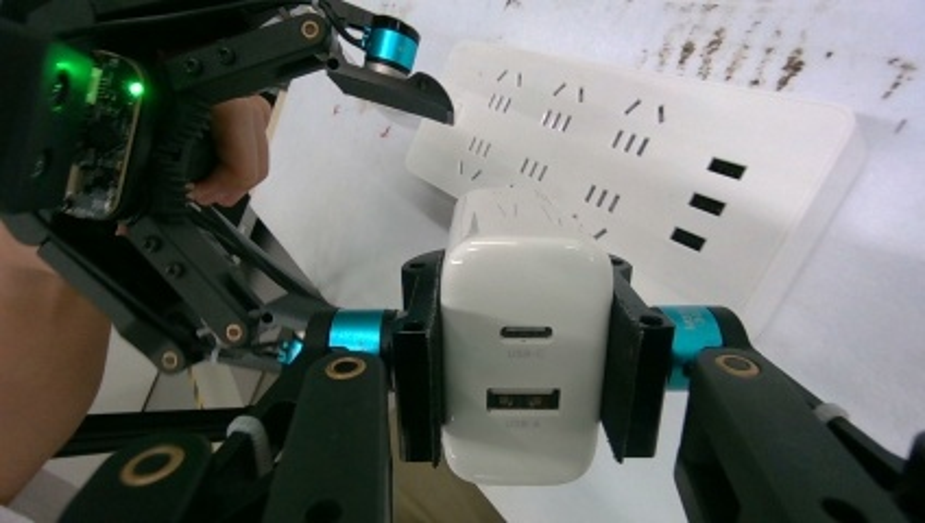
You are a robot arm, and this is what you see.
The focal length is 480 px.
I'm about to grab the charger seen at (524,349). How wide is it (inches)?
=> Somewhere near 1.2 inches.
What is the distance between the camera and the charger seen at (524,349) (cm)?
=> 8.6 centimeters or so.
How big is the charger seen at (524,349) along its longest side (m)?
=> It comes to about 0.055 meters.
